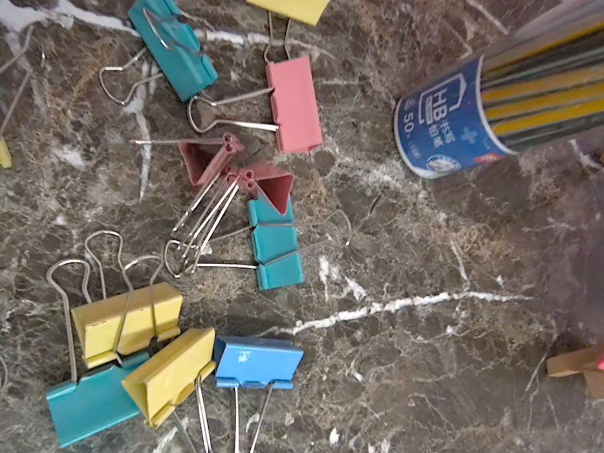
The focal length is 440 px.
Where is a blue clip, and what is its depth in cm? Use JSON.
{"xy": [169, 35], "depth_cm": 23.1}
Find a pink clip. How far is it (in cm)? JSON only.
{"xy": [294, 105], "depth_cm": 26.8}
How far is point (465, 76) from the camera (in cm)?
26.7
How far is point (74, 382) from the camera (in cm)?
21.2
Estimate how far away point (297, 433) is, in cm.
27.8
